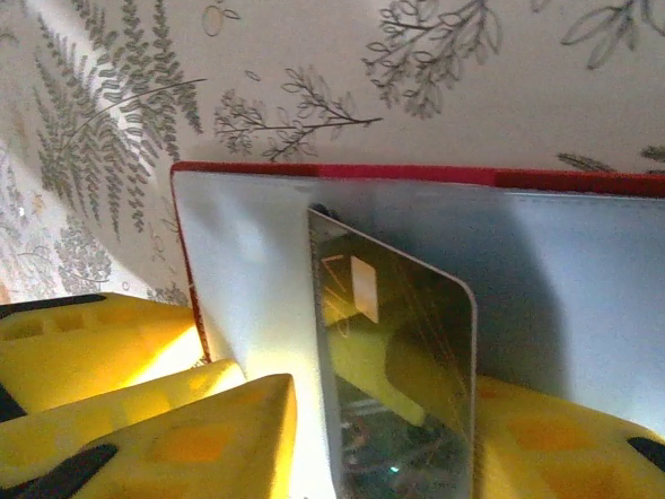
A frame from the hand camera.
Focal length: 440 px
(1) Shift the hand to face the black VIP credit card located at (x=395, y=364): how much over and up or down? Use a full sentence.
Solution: To line the gripper up with the black VIP credit card located at (x=395, y=364), it should move 0.2 inches right and 0.4 inches up.
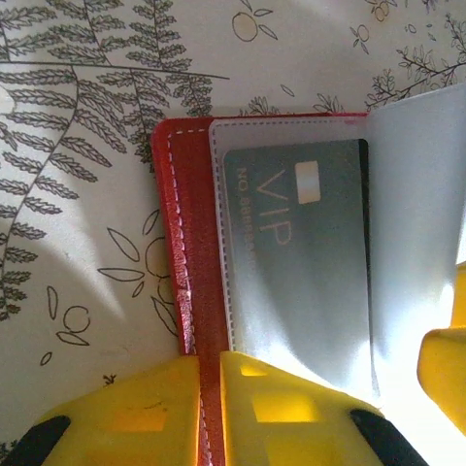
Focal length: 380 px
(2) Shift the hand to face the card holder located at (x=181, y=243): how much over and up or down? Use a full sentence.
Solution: To line the gripper up with the card holder located at (x=181, y=243), it should move 0.3 inches left and 1.2 inches up.
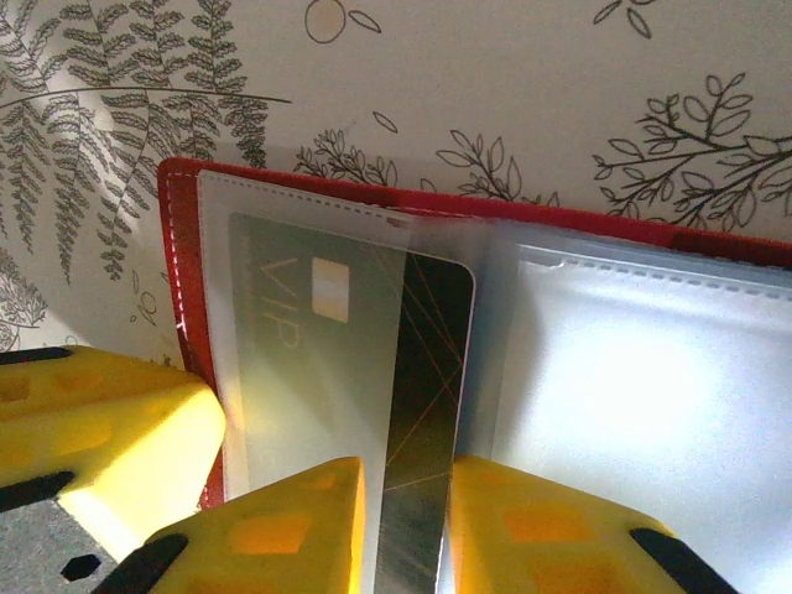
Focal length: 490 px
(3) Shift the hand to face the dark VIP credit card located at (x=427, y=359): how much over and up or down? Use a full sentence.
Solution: To line the gripper up with the dark VIP credit card located at (x=427, y=359), it should move 0.1 inches right and 1.1 inches up.
